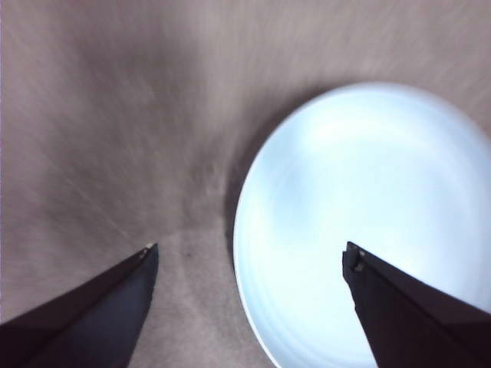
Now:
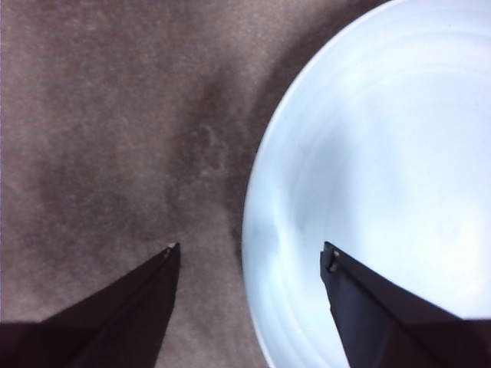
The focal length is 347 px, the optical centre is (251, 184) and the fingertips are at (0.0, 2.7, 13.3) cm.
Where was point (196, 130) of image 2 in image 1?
[205, 163]
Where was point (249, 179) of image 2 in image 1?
[239, 196]
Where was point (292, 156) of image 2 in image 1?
[269, 182]
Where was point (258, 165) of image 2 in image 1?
[246, 185]
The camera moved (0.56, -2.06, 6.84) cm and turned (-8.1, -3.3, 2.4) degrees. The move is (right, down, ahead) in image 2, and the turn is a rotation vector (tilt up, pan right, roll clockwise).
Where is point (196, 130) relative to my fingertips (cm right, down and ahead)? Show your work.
In image 1: (205, 163)
Lens distortion: small
With the camera's turn undone = (205, 163) rotated by (8.1, 3.3, -2.4) degrees = (223, 115)
Disparity in x = 223 − 196 = 27 px
Pixels from centre = 223 − 251 = -28 px
Depth = (focal length × move right − pixels from centre × move ahead) / disparity = (347 × 0.56 − (-28) × 6.84) / 27 = (194.32 − (-191.52)) / 27 = 385.84 / 27 = 14.3 cm
Right of the camera = (x − centre x) × depth / focal length = (196 − 251) × 14.3 / 347 = -2.3 cm
Down from the camera = (y − centre y) × depth / focal length = (130 − 184) × 14.3 / 347 = -2.2 cm
Offset = (right, down, depth) − fingertips = (-2.3, -2.2, 14.3) − (0.0, 2.7, 13.3) = (-2.3, -4.9, 1.0) cm
Would the fingertips close on that exact spot? no
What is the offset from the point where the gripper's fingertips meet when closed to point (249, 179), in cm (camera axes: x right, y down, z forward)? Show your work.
In image 1: (239, 196)
Lens distortion: small
With the camera's turn undone = (239, 196) rotated by (8.1, 3.3, -2.4) degrees = (258, 147)
Disparity in y = 147 − 179 = -32 px
Pixels from centre = 147 − 184 = -37 px
Depth = (focal length × move down − pixels from centre × move ahead) / disparity = (347 × (-2.06) − (-37) × 6.84) / (-32) = (-714.82 − (-253.08)) / (-32) = -461.74 / (-32) = 14.4 cm
Right of the camera = (x − centre x) × depth / focal length = (249 − 251) × 14.4 / 347 = -0.1 cm
Down from the camera = (y − centre y) × depth / focal length = (179 − 184) × 14.4 / 347 = -0.2 cm
Offset = (right, down, depth) − fingertips = (-0.1, -0.2, 14.4) − (0.0, 2.7, 13.3) = (-0.1, -2.9, 1.1) cm
Would the fingertips close on that exact spot? no
